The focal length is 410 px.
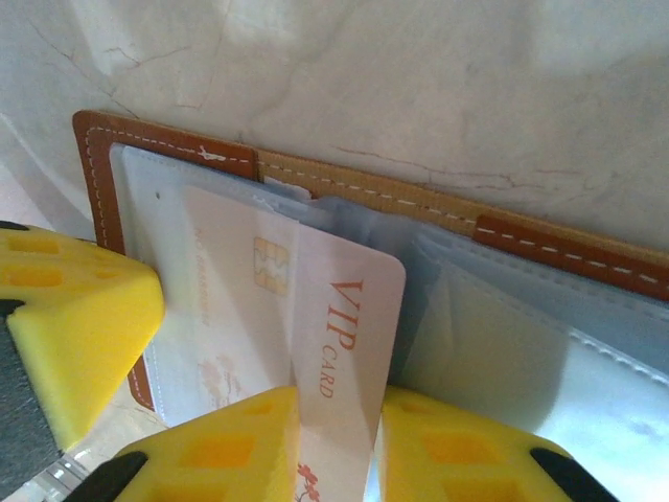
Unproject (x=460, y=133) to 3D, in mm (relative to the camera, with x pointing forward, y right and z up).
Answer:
(65, 21, 19)

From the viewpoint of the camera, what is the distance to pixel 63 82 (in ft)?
0.35

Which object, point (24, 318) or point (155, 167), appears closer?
point (24, 318)

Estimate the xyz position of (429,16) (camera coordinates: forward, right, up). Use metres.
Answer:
(0.060, 0.015, 0.035)

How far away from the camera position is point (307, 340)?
0.08m

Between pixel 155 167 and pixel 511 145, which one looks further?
pixel 155 167

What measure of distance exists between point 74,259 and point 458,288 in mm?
87

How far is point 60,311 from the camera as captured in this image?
7.7 centimetres

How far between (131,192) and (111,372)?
4.3 centimetres

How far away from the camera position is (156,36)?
0.09m

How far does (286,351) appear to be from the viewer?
8.9cm

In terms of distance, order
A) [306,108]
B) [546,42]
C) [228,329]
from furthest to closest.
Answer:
[228,329] → [306,108] → [546,42]

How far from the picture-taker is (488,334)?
0.07m

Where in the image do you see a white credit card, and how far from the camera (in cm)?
(339,302), 7.6 cm

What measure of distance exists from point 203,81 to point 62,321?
0.181 ft

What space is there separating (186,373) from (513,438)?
8.9 cm

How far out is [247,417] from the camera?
0.244 feet

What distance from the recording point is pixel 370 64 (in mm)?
67
